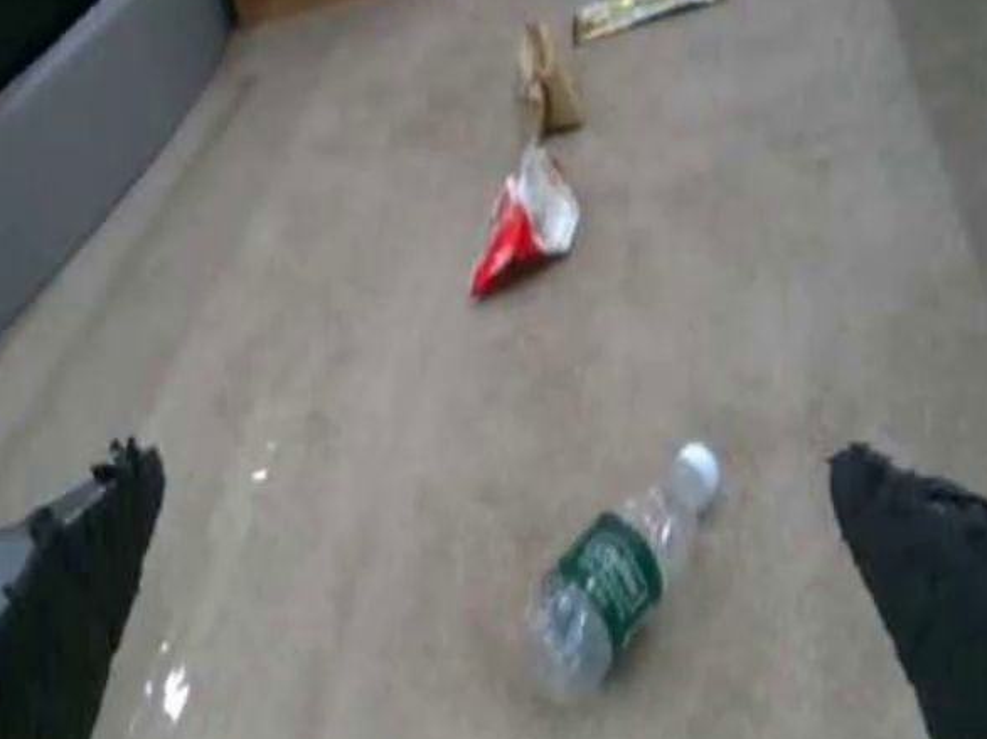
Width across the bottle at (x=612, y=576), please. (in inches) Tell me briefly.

For the bottle at (x=612, y=576), the width is 2.4 in.

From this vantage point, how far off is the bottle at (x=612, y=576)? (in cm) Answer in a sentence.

The z-distance from the camera to the bottle at (x=612, y=576) is 50.8 cm.

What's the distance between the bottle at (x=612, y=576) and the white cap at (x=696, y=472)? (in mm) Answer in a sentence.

A string stretched from the bottle at (x=612, y=576) to the white cap at (x=696, y=472) would measure 109 mm.

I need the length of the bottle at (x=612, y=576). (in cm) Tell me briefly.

The estimated length of the bottle at (x=612, y=576) is 17.7 cm.

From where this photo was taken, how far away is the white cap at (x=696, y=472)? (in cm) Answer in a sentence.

Looking through the camera, the white cap at (x=696, y=472) is about 57.2 cm away.

